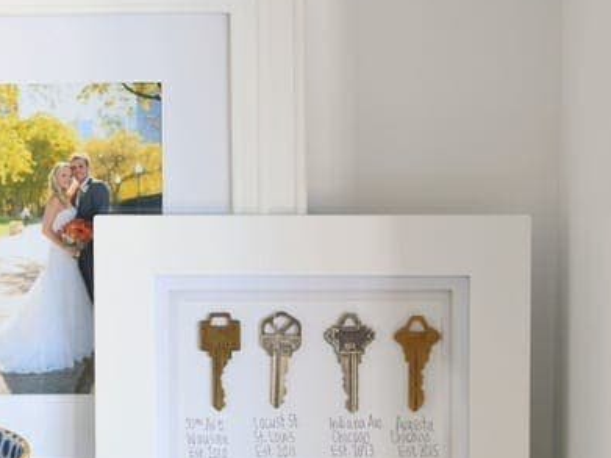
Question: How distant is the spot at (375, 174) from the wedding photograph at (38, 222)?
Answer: 20 centimetres

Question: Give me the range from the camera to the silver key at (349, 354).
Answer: 121 centimetres

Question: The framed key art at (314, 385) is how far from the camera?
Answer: 122 centimetres

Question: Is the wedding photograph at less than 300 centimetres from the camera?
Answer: yes

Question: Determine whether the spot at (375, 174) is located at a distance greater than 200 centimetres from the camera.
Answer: no

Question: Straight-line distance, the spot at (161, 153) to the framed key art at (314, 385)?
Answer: 16 centimetres

